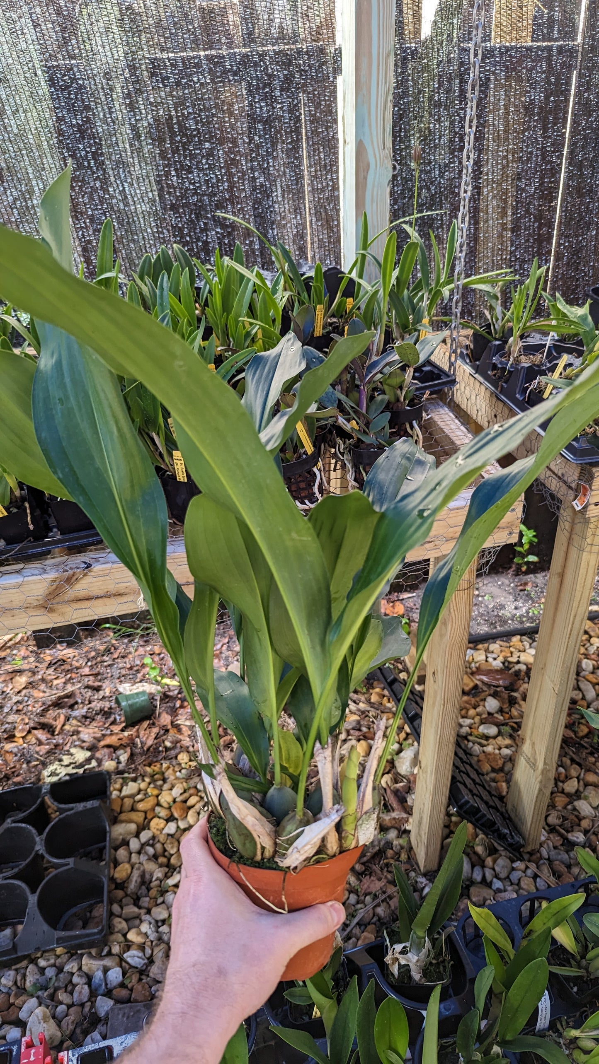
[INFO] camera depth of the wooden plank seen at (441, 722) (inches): 43
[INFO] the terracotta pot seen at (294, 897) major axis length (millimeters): 131
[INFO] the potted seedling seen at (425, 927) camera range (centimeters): 90
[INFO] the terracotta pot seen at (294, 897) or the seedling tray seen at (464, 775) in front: terracotta pot
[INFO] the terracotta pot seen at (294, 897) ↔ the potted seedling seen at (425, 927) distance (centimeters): 34
